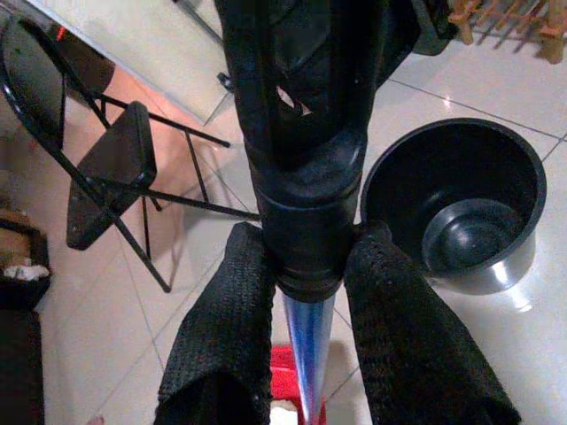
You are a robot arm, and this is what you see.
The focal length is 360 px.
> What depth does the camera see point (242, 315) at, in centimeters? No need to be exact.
6 cm.
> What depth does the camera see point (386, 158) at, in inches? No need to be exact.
Maybe 23 in.
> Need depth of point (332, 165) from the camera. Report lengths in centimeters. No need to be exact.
I'd say 7 cm.
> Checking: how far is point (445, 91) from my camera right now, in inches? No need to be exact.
About 34 in.
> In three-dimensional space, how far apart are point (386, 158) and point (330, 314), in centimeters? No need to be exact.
About 50 cm, straight-line.
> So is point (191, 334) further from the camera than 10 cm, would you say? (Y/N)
N
